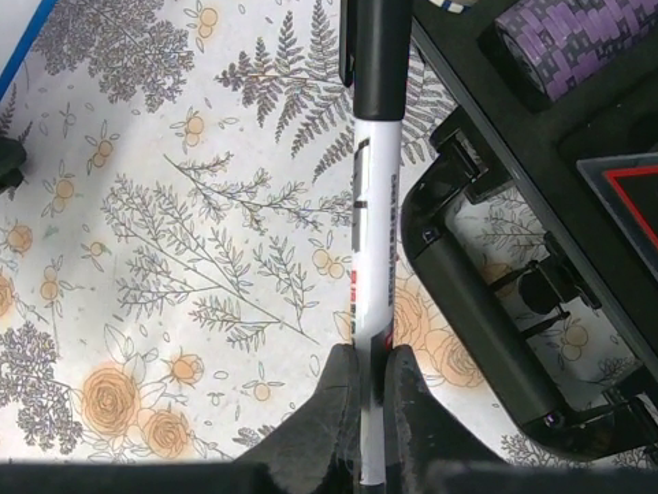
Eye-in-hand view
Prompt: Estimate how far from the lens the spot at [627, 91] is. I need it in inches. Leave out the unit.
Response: 8.4

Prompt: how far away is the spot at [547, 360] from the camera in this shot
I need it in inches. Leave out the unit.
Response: 10.2

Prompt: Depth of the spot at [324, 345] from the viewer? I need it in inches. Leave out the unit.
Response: 11.8

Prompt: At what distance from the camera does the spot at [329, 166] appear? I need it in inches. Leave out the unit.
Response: 12.1

